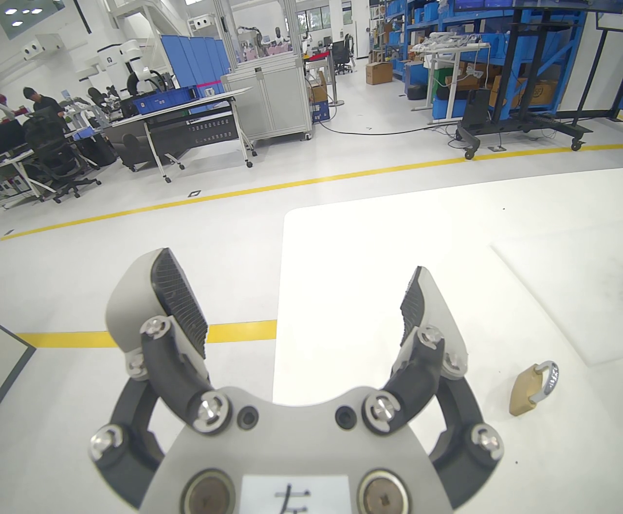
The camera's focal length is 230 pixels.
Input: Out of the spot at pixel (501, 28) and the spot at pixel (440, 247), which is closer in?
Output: The spot at pixel (440, 247)
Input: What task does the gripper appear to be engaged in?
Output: The open gripper appears to be positioned to pick up a small object from the white surface.
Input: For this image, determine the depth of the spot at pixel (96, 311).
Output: 1.50 m
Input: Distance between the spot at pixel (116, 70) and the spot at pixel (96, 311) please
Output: 3.31 m
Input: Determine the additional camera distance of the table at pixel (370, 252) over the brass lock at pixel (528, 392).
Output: 0.20 m
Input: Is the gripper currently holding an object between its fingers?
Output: No, it is empty.
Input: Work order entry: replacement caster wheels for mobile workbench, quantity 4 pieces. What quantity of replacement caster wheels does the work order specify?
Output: The work order specifies 4 pieces.
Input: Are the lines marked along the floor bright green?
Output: The lines marked on the floor are yellow rather than green.
